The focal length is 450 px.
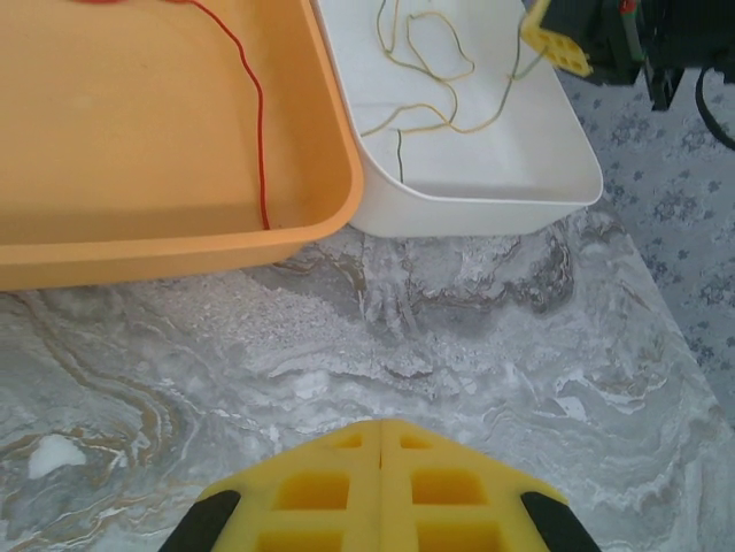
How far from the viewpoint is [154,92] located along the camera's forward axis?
0.302m

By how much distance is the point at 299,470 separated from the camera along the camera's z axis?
2.80 inches

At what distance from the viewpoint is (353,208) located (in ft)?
0.842

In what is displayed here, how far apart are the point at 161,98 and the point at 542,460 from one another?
380 mm

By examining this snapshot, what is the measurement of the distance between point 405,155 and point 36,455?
0.328m

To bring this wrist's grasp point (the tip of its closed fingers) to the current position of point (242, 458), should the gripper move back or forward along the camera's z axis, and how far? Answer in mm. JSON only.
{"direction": "forward", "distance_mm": 153}

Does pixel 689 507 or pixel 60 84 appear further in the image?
pixel 689 507

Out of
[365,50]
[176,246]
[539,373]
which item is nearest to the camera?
[176,246]

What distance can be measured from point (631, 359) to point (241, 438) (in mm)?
383

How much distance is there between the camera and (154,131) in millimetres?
291

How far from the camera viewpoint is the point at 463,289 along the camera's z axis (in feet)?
1.224

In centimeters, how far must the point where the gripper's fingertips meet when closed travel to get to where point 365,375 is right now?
21.0

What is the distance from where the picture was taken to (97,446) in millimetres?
217

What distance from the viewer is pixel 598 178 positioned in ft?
1.310

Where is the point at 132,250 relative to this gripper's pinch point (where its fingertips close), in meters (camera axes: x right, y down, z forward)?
(-0.104, -0.046, 0.098)

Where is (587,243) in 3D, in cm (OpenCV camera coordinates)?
(23.3, -3.6, 48.7)

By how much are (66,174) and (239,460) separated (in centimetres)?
18.9

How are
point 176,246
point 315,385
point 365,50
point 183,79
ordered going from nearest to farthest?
1. point 176,246
2. point 315,385
3. point 183,79
4. point 365,50

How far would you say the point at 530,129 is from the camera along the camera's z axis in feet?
1.517

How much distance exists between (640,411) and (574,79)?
1.508 ft

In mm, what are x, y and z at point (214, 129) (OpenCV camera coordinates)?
(-111, -103, 313)

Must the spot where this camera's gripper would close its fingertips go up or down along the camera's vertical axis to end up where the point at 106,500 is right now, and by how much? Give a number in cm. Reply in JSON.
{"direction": "down", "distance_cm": 7.1}

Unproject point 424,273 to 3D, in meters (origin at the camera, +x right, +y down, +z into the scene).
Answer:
(0.041, -0.003, 0.360)

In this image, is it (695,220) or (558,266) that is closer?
(558,266)

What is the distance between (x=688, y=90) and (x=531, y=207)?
35.5 centimetres

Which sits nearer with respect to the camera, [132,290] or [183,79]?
[132,290]

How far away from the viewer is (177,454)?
0.231m
